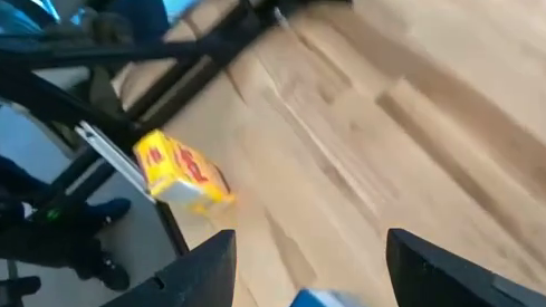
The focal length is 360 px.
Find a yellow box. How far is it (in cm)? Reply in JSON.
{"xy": [187, 184], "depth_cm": 41.0}
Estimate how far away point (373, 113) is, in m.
0.45
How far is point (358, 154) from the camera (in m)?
0.44
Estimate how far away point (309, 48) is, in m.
0.52
